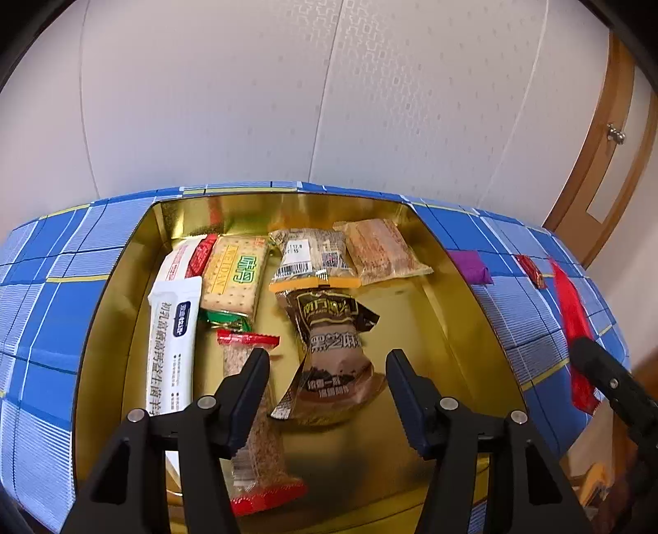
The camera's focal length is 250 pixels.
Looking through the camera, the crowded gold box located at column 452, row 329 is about 20.6 centimetres away.
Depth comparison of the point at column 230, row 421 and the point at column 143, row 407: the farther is the point at column 143, row 407.
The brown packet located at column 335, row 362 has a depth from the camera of 13.9 centimetres.
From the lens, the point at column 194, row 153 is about 30.5 centimetres away.
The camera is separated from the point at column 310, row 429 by 14.6 centimetres.
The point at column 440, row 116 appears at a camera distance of 32.4 centimetres.
